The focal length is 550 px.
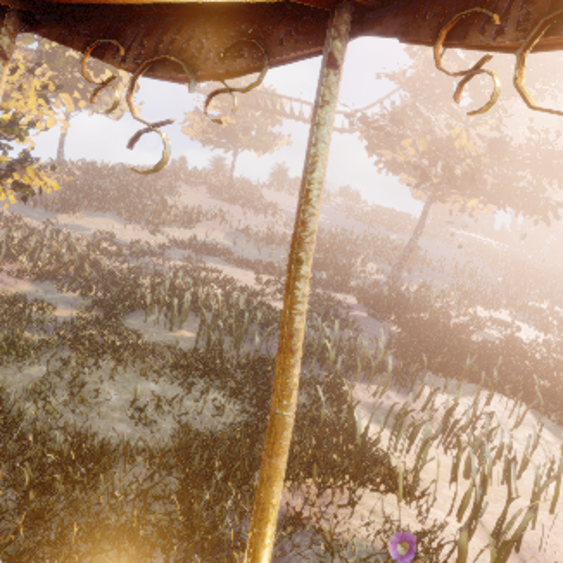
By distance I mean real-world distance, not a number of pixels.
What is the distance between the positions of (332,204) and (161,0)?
62.2 m

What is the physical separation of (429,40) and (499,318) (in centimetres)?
2958

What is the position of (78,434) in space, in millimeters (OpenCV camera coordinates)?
(-2858, 2093, 8118)

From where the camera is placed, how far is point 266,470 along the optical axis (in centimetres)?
221

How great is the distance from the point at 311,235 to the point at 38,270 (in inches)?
723

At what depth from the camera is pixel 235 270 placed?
28.8 meters

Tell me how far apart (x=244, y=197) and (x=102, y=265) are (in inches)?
1155

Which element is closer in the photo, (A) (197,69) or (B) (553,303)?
(A) (197,69)

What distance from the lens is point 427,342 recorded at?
68.4 ft

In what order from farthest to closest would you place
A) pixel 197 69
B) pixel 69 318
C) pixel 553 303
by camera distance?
pixel 553 303 > pixel 69 318 > pixel 197 69

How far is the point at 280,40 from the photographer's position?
2.60 meters

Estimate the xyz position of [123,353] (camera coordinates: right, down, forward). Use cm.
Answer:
(-350, 151, 1253)

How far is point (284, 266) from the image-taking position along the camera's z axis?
30755 mm

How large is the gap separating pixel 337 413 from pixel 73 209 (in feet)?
86.3

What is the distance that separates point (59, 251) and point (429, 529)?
17713mm

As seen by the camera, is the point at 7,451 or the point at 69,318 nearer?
the point at 7,451

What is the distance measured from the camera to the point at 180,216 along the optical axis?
1522 inches

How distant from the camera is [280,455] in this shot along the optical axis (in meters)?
2.21

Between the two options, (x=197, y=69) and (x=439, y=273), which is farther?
(x=439, y=273)

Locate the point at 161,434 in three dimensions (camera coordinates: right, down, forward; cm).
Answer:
(-217, 268, 1039)

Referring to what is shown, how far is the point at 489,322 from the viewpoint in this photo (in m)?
29.2

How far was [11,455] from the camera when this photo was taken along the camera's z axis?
8.18 metres

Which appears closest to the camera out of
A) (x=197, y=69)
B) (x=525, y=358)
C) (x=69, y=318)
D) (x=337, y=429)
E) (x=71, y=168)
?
(x=197, y=69)
